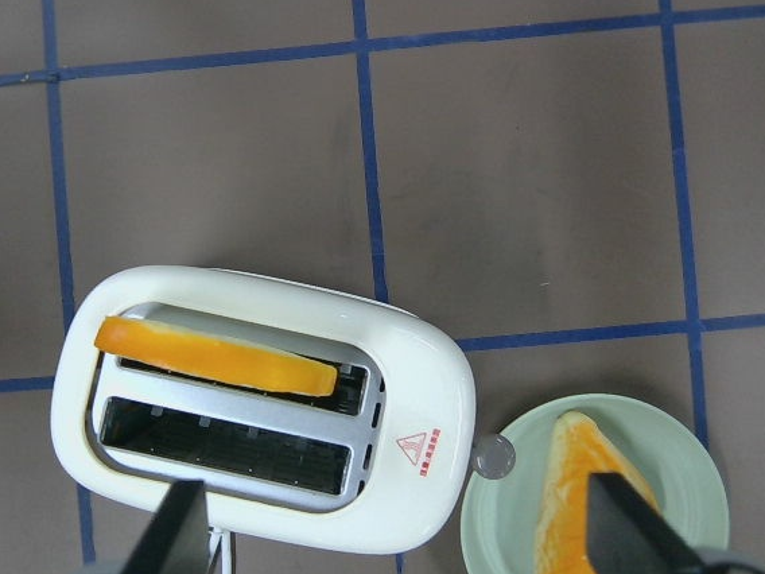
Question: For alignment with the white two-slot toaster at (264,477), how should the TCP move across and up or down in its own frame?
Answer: left 5.5cm / down 7.4cm

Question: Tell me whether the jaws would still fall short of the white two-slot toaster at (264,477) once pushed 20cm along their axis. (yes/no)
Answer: no

